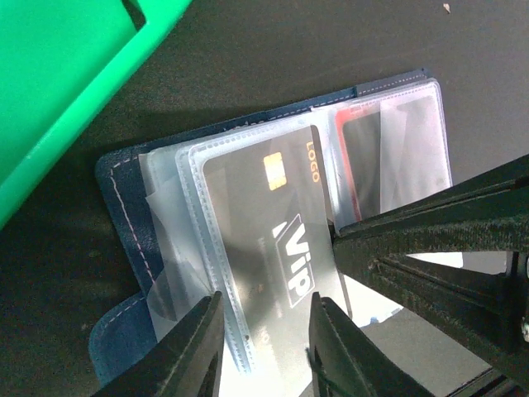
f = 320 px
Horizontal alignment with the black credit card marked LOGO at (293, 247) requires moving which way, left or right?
right
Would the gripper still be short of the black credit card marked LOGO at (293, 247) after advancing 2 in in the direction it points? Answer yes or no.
no
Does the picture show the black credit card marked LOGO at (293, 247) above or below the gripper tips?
above
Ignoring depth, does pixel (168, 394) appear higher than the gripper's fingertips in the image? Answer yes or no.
no
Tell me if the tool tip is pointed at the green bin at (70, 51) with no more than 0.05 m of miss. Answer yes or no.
no
